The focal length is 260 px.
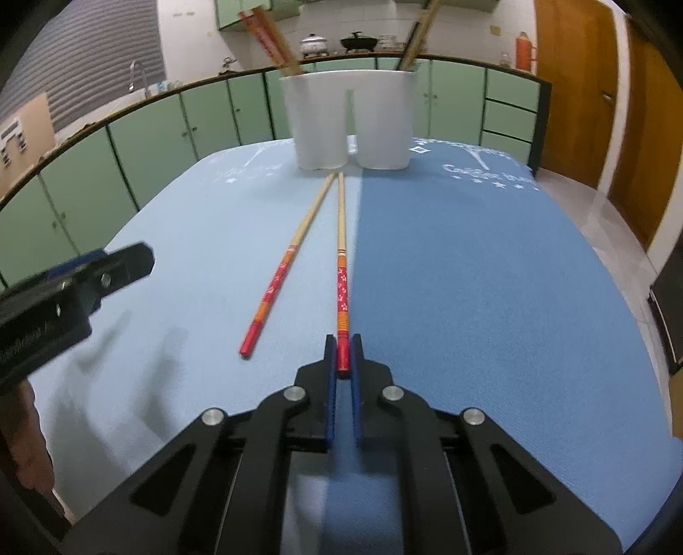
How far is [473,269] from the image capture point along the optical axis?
0.17m

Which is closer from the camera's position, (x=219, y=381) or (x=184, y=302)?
(x=219, y=381)

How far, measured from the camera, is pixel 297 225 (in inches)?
8.51

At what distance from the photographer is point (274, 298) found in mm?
160

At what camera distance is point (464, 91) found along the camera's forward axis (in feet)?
4.05

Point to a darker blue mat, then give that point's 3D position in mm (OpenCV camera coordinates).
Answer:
(490, 265), at (106, -10, 167)

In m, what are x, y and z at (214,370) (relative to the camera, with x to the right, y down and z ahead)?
(-0.070, 0.050, 0.125)

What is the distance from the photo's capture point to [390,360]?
0.12 meters

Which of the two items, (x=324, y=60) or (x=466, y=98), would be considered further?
(x=324, y=60)

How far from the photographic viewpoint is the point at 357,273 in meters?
0.17

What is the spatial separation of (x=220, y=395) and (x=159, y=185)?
155.8 centimetres

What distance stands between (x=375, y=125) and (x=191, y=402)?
300mm

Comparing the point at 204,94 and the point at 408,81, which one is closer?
the point at 408,81

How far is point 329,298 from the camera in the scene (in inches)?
6.17

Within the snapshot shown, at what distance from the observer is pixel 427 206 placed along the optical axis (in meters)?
0.23

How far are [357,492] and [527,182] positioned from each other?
37.5cm

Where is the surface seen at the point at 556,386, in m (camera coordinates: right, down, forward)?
(0.117, 0.059, 0.099)

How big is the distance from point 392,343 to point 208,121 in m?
1.82
